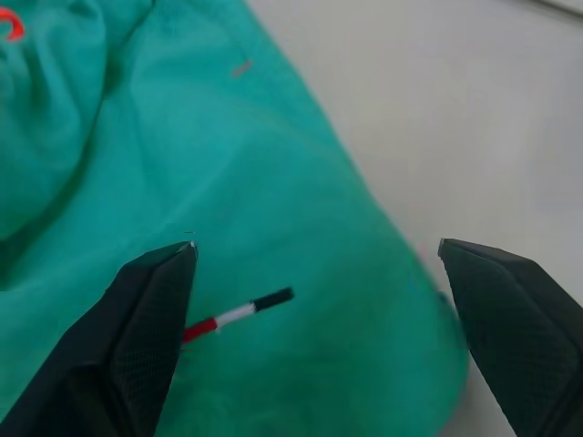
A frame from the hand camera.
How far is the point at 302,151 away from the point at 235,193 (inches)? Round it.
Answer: Looks like 1 in.
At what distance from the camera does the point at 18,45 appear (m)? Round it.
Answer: I'd say 0.16 m.
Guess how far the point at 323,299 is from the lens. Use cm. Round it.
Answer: Depth: 10 cm.
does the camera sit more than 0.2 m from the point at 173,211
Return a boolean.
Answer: False
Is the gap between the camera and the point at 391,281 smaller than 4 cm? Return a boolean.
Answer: False
